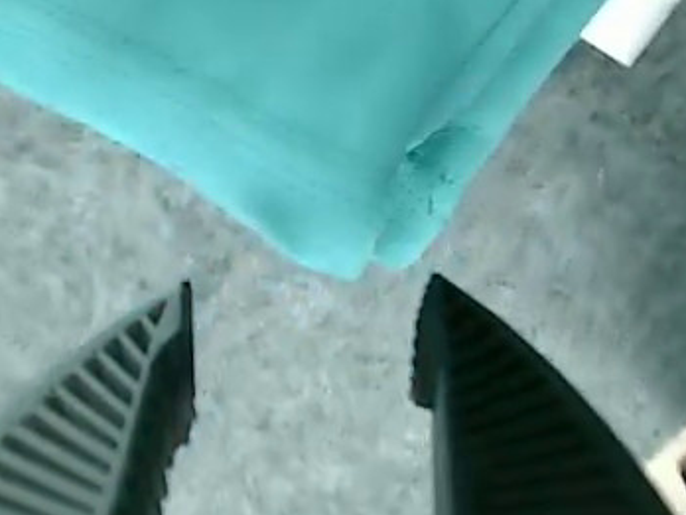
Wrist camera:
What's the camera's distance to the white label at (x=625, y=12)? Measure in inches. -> 5.9 inches.
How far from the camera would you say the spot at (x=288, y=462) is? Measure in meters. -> 0.194 meters.
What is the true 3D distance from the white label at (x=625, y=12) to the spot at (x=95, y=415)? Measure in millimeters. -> 106 millimeters.
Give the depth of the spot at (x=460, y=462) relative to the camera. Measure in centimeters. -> 9.6 centimeters.
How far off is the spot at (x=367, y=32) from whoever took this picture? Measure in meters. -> 0.132 meters.
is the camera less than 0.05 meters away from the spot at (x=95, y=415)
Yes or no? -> No.
